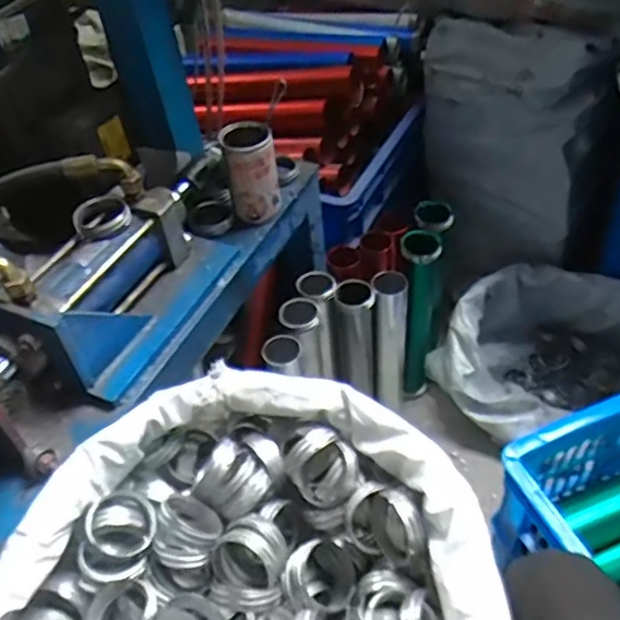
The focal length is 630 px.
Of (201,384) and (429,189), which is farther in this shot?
(429,189)

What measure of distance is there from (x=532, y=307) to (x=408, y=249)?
34.3 cm

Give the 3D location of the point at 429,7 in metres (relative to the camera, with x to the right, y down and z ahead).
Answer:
(0.212, -0.536, 1.112)

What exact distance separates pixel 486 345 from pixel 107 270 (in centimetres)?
79.0

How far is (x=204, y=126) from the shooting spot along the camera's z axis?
1.025 m

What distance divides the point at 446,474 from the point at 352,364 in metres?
0.502

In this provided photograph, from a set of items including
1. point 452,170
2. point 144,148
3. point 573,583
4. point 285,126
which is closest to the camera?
point 573,583

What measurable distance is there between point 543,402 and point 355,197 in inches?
19.48

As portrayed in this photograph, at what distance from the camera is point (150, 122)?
0.791 metres

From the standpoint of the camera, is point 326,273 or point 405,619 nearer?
point 405,619

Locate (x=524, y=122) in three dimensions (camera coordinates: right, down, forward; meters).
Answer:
(0.370, -0.323, 1.084)

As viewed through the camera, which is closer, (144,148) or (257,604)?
(257,604)

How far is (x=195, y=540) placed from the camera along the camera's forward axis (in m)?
0.532

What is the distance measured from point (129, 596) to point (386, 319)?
555 millimetres

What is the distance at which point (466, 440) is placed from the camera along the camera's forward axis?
44.87 inches

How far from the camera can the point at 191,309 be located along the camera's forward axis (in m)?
0.704

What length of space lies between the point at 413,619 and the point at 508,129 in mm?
884

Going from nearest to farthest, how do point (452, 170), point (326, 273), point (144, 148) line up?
point (144, 148), point (326, 273), point (452, 170)

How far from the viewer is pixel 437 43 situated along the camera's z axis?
113.1 centimetres

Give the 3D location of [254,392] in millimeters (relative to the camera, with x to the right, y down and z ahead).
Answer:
(-50, 74, 565)

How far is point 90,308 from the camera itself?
62.2cm

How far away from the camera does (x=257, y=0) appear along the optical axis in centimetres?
154.3

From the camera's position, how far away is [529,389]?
1.174 m
